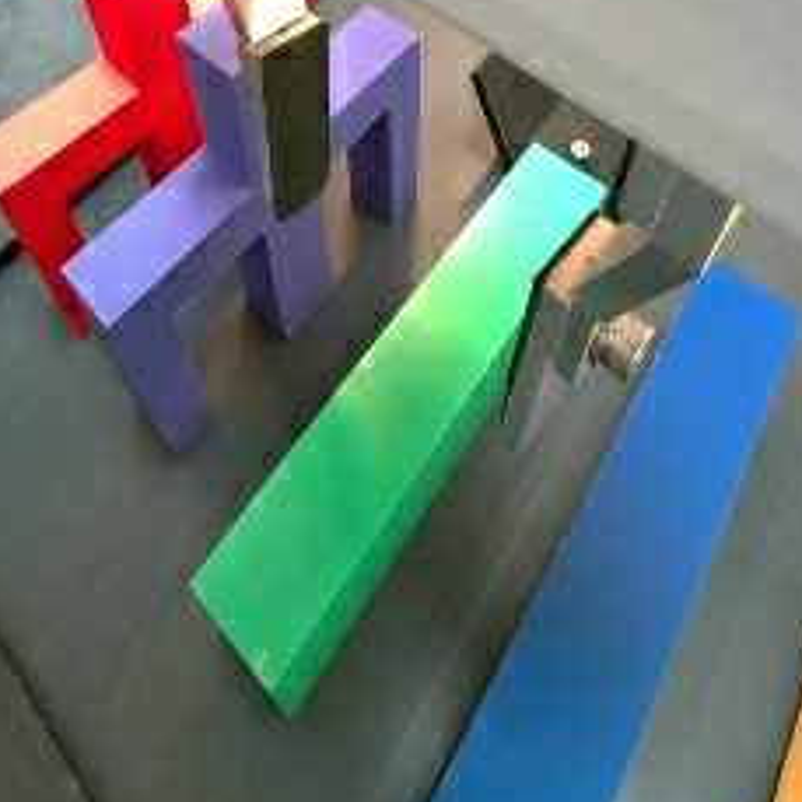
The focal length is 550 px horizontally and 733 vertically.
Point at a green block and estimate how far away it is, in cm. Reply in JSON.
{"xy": [299, 569], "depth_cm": 17.0}
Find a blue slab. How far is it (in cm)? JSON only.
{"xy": [555, 740], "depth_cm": 14.7}
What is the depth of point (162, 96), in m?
0.231
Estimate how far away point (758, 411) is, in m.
0.186
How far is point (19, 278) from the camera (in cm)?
27.4
